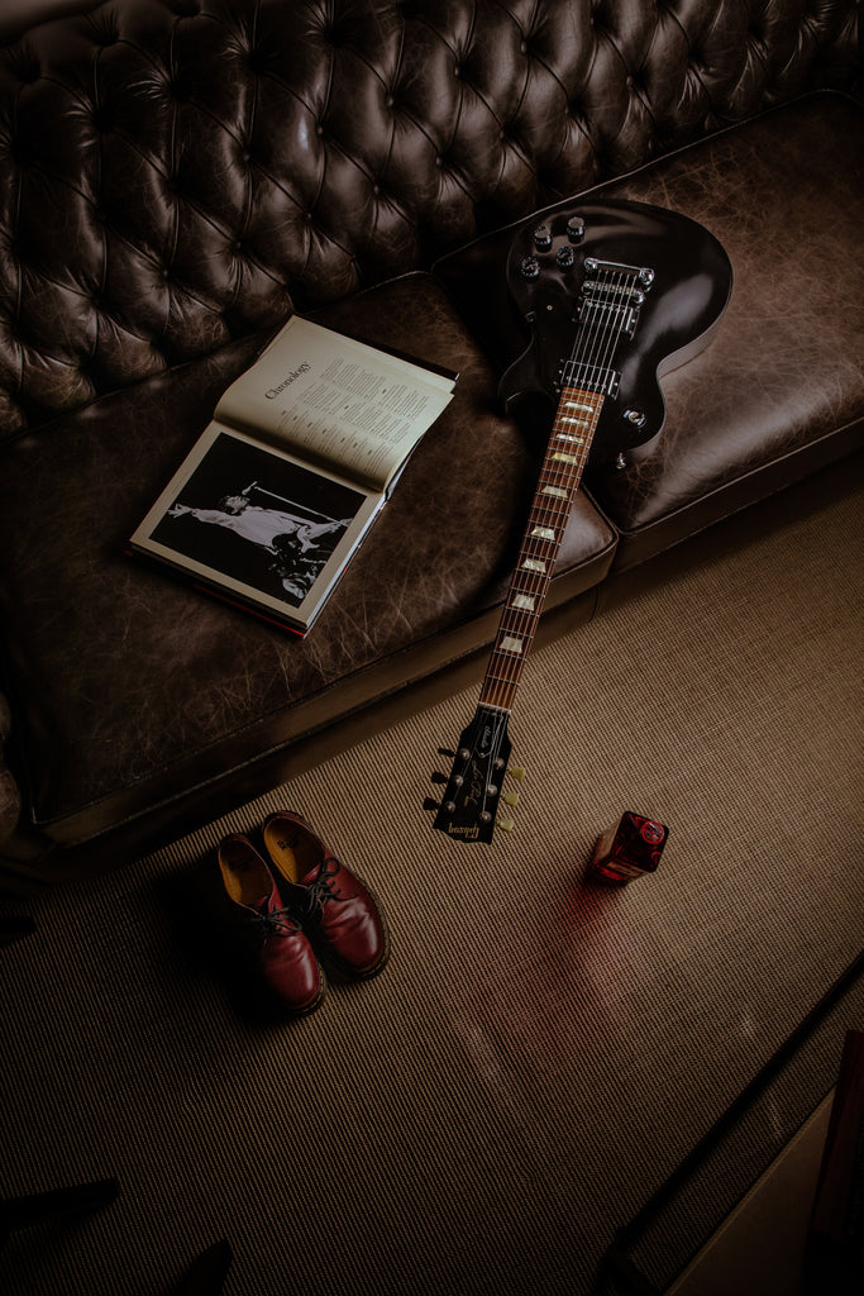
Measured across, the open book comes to 26 centimeters.
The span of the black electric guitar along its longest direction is 94 centimeters.
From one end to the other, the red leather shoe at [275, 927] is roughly 28 centimeters.
